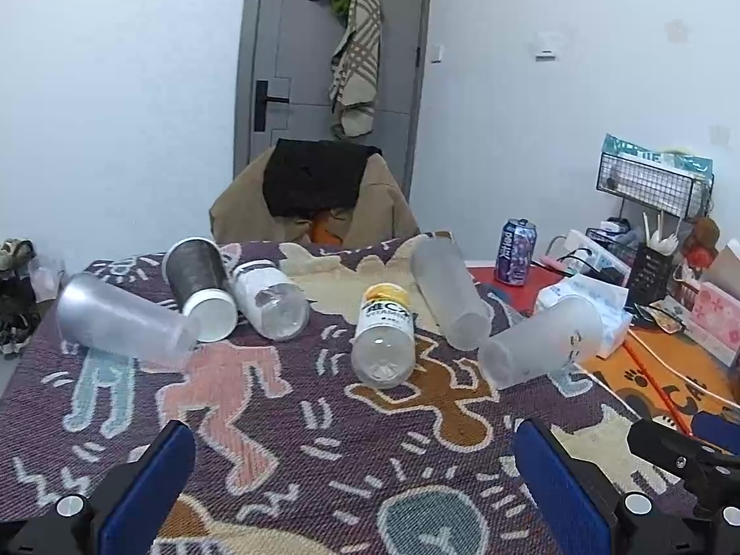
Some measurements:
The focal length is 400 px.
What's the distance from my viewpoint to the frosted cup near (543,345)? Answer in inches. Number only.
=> 15.8
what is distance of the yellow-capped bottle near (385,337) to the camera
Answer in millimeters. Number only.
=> 385
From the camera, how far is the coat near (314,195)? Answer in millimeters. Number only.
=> 1080
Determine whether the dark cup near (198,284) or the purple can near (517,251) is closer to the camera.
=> dark cup
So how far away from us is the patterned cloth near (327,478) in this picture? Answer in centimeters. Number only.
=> 29.4
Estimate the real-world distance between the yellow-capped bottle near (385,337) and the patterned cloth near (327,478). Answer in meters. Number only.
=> 0.150
